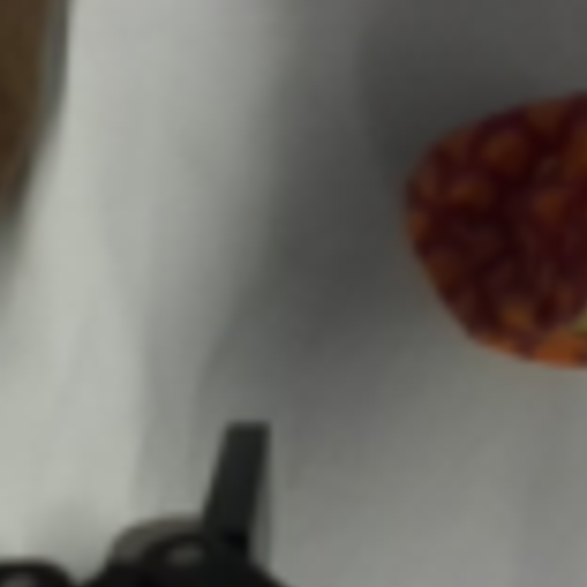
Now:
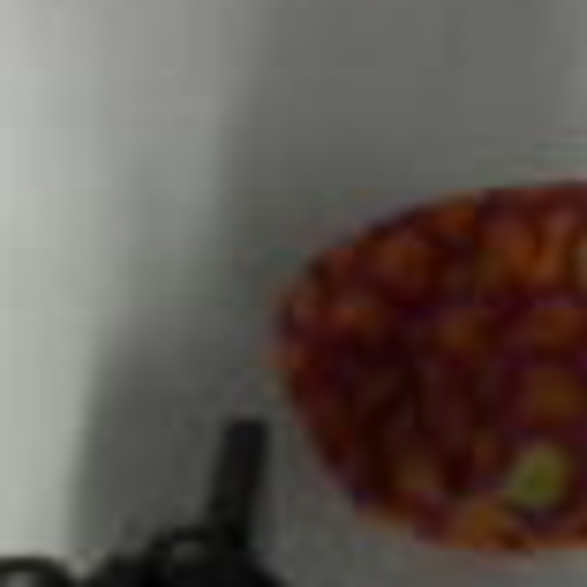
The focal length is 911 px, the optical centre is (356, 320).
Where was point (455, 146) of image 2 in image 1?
[545, 44]
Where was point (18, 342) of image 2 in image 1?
[206, 212]
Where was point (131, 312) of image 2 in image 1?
[290, 187]
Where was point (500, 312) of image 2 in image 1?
[580, 191]
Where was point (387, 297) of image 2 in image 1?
[493, 178]
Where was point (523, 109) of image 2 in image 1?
out of view
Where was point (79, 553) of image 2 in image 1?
[257, 367]
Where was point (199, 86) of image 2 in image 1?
[338, 2]
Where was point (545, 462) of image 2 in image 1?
out of view
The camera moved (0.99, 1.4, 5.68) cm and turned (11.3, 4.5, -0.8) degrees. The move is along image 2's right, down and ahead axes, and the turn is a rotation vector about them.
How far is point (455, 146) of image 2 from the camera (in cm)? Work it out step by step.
Same point in image 1: (545, 44)
Lens distortion: small
Without the rotation = (545, 44) rotated by (-11.3, -4.5, 0.8) degrees = (468, 236)
Disparity in y = 236 - 146 = 90 px
Pixels from centre = 236 - 320 = -84 px
Depth = (focal length · move down - pixels from centre · move ahead) / disparity = (911 · 1.4 - (-84) · 5.68) / 90 = (1275.4 - (-477.12)) / 90 = 1752.52 / 90 = 19.5 cm
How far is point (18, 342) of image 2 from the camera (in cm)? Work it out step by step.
Same point in image 1: (206, 212)
Lens distortion: small
Without the rotation = (206, 212) rotated by (-11.3, -4.5, 0.8) degrees = (132, 390)
Disparity in x = 132 - 18 = 114 px
Pixels from centre = 132 - 356 = -224 px
Depth = (focal length · move right - pixels from centre · move ahead) / disparity = (911 · 0.99 - (-224) · 5.68) / 114 = (901.89 - (-1272.32)) / 114 = 2174.21 / 114 = 19.1 cm
